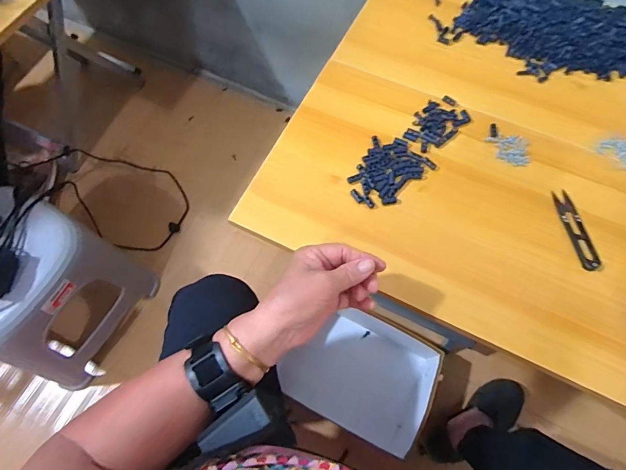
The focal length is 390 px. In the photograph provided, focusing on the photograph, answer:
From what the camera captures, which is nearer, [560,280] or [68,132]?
[560,280]

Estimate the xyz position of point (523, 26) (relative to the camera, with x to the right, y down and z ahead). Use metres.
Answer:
(0.298, -0.297, 0.582)

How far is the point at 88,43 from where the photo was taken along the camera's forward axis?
119.9cm

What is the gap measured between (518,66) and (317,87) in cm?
28.1

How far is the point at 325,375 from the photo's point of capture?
841mm

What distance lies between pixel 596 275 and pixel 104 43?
1414 millimetres

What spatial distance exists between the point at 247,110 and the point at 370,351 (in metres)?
0.703

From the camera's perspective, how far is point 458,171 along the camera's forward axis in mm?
495

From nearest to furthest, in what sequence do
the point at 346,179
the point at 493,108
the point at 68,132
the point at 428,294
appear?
the point at 428,294 → the point at 346,179 → the point at 493,108 → the point at 68,132

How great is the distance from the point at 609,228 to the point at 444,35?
1.104 feet

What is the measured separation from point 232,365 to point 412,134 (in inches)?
14.12

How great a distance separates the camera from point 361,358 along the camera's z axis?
852 millimetres

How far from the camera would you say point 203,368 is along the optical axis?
1.042ft

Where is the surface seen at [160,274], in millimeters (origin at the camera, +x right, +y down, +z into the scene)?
(-354, 92, 886)

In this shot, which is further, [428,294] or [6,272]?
[6,272]

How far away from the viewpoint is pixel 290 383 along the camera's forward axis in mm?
823

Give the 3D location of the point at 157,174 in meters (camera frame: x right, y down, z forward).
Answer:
(-0.405, -0.157, 0.993)

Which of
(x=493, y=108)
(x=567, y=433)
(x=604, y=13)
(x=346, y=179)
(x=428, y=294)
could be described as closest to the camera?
(x=428, y=294)

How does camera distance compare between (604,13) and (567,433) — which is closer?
(604,13)

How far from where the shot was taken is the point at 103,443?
0.969ft

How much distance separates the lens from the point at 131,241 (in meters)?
0.916

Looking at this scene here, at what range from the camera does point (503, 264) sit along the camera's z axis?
1.521ft

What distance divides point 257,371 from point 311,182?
23.6 centimetres
